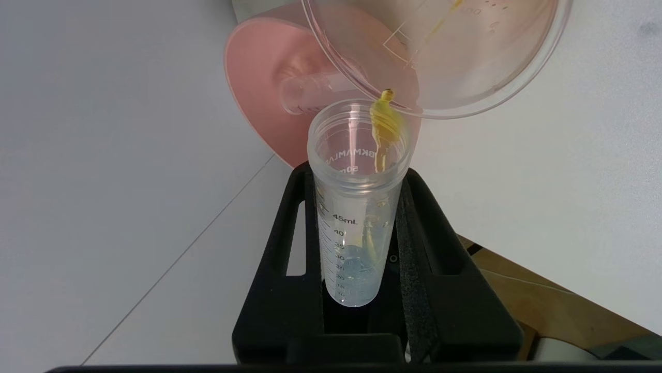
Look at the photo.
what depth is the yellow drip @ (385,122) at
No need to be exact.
116 mm

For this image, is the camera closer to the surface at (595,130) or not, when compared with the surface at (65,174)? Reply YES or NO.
YES

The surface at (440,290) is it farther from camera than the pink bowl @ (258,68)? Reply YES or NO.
NO

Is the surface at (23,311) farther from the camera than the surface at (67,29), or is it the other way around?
the surface at (23,311)

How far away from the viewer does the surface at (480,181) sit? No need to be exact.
287 mm

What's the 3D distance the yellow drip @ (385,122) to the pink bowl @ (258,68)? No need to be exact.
174 mm

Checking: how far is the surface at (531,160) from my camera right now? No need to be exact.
241 mm

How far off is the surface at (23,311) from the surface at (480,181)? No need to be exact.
387 mm

